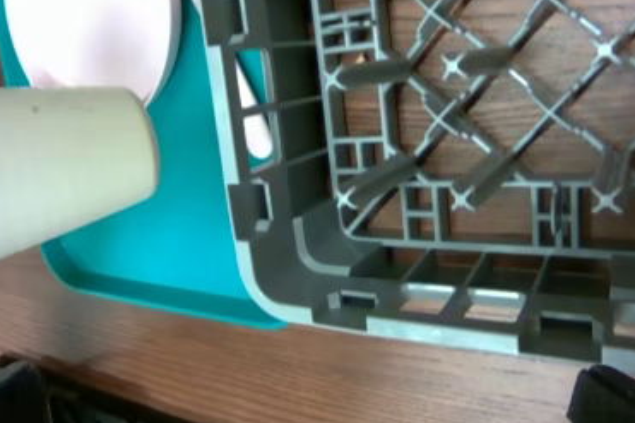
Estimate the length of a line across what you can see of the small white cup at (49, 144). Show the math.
Physical span ≈ 6.0 cm
Endpoints: (34, 89), (72, 228)
Span in the image = √((72 - 34)² + (228 - 89)²) = 144 px
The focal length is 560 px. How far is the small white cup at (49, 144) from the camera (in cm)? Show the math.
Distance = focal length × physical span / span in the image = 560 × 6.0 / 144 = 23.3 cm
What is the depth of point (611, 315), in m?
0.22
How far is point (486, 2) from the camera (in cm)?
28.3
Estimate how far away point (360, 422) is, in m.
0.40
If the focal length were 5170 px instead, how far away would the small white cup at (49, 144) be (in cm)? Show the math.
Distance = focal length × physical span / span in the image = 5170 × 6.0 / 144 = 215.4 cm
